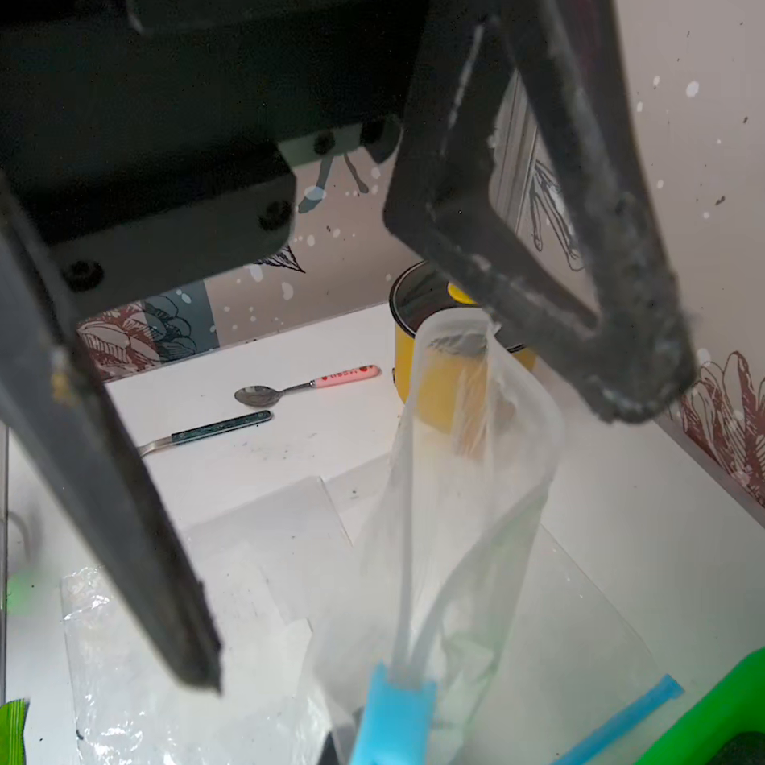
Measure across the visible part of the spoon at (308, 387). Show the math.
Actual span ≈ 17.8 cm
Opposite edges: (237, 400), (378, 375)
Apparent span = sqrt((378 - 237)^2 + (400 - 375)^2) = 143 px
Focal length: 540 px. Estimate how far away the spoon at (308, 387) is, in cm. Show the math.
Depth = focal length * actual span / apparent span = 540 * 17.8 / 143 = 67.2 cm
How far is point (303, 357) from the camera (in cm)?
71.4
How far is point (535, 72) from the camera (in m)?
0.081
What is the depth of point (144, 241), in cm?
10.1
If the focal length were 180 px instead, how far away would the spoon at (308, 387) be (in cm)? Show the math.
Depth = focal length * actual span / apparent span = 180 * 17.8 / 143 = 22.4 cm
